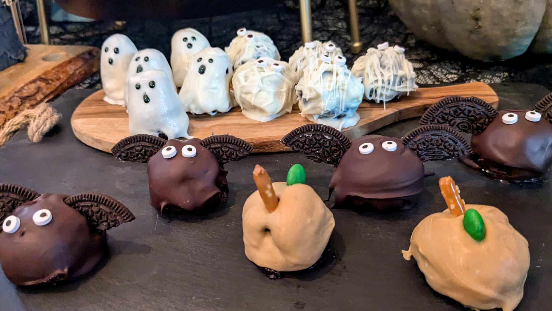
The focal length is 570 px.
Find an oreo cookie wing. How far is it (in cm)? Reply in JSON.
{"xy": [461, 114], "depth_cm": 33.1}
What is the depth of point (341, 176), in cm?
31.1
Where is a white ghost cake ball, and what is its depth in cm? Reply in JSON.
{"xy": [329, 93], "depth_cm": 36.9}
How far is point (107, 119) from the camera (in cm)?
41.3
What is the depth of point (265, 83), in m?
0.39
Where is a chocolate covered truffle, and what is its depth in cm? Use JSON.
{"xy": [377, 162], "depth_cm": 30.1}
